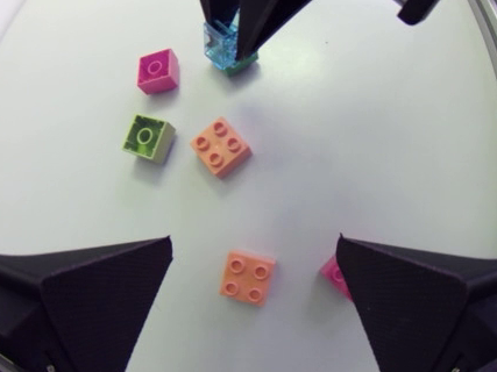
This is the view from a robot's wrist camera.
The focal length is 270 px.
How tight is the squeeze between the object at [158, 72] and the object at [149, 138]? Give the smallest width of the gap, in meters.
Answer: approximately 0.025 m
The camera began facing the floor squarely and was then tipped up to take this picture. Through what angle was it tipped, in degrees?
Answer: approximately 12 deg
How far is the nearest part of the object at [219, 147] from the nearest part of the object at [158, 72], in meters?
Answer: approximately 0.056 m
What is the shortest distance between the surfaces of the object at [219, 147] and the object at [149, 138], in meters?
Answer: approximately 0.022 m
